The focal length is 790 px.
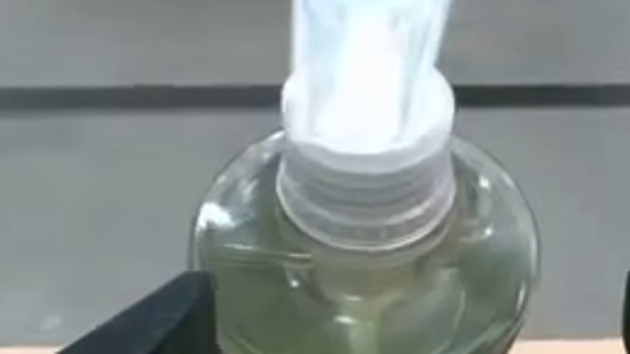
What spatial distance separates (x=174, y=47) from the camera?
183.6 centimetres

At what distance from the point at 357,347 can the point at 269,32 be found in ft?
5.809

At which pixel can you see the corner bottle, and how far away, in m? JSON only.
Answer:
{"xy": [367, 272], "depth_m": 0.125}

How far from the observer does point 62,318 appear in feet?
4.473

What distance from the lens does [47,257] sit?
145.2cm

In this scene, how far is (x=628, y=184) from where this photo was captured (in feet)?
4.944

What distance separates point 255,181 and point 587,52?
1.773 metres

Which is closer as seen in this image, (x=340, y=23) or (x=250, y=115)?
(x=340, y=23)

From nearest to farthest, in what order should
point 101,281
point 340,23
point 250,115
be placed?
point 340,23 → point 101,281 → point 250,115

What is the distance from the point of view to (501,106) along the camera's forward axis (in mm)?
1662

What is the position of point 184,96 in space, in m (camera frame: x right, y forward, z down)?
(-0.276, 1.726, -0.173)

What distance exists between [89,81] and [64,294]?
1.825ft

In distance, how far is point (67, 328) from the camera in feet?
4.434

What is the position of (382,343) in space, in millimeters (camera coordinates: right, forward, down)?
(11, 130, 27)

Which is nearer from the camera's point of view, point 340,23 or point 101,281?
point 340,23

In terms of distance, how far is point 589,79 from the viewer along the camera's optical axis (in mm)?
1711

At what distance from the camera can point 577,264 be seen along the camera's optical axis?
138.5cm
